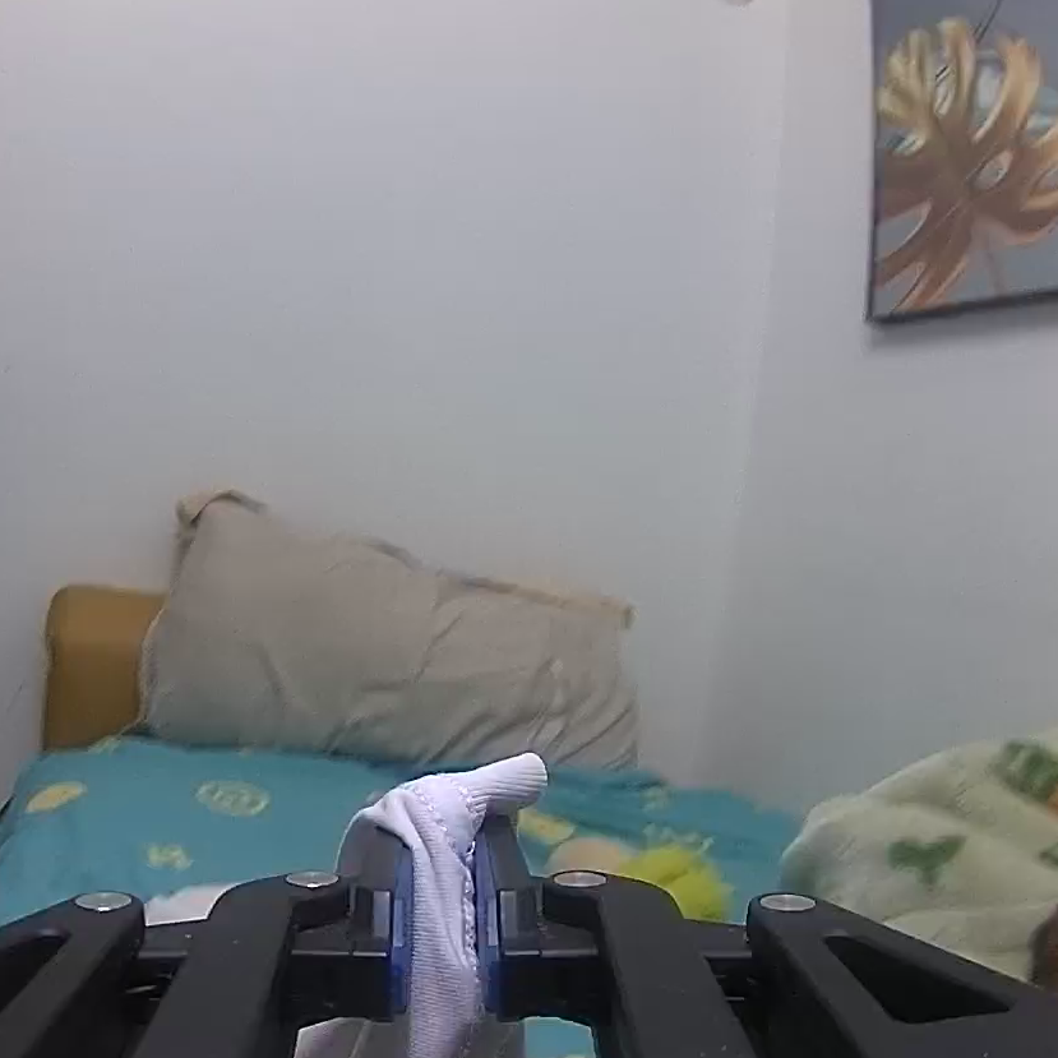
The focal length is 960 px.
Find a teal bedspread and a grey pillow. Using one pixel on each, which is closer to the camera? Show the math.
Teal bedspread: at (141, 816), depth ≈ 92.1 cm
Grey pillow: at (290, 637), depth ≈ 122.9 cm
Compare the depths: 92.1 < 122.9
Closer to the camera: teal bedspread
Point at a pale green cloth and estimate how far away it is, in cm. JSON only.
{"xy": [962, 850], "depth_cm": 48.7}
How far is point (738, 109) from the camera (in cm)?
157.3
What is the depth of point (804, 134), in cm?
152.4
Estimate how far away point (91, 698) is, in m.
1.20
